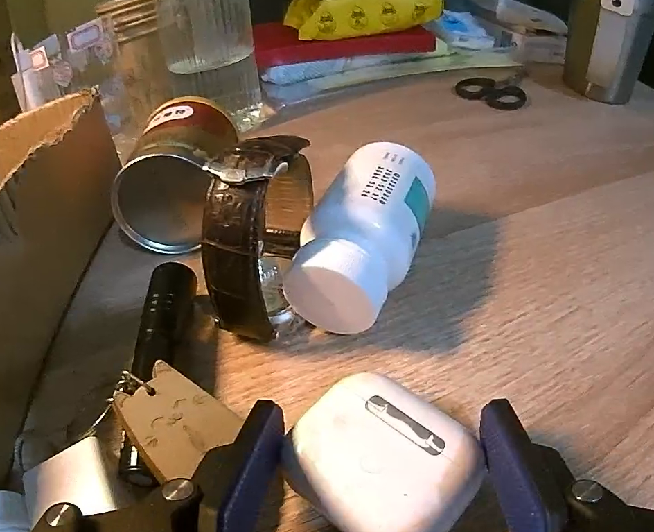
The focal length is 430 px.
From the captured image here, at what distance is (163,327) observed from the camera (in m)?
0.146

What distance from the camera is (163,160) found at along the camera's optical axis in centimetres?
16.8

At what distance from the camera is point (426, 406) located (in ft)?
0.368

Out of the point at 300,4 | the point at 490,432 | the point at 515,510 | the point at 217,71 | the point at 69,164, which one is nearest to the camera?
the point at 515,510

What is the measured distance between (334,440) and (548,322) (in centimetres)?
10.0

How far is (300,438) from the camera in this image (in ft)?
0.357

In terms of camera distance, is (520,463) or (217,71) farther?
(217,71)

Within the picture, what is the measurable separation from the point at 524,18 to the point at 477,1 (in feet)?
0.239

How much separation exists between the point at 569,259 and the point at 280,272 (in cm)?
13.2

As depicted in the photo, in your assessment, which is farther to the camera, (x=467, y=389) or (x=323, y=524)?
(x=467, y=389)

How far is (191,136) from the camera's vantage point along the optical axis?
0.180 m

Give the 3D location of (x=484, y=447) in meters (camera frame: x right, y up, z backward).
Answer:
(0.043, -0.050, -0.105)

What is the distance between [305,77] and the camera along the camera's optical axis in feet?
1.145

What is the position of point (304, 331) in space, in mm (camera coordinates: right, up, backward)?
(-9, -24, -161)

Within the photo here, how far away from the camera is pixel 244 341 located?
0.522ft

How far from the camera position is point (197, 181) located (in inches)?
7.00

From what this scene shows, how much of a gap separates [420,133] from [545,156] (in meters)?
0.084

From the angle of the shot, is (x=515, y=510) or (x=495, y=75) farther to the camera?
(x=495, y=75)

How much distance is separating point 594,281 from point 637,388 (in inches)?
2.22

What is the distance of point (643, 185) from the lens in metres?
0.217

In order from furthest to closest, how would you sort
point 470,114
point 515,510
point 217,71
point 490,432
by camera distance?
point 470,114
point 217,71
point 490,432
point 515,510

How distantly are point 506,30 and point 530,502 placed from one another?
449 mm

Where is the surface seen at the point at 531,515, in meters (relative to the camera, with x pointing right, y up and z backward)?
(0.039, -0.049, -0.066)
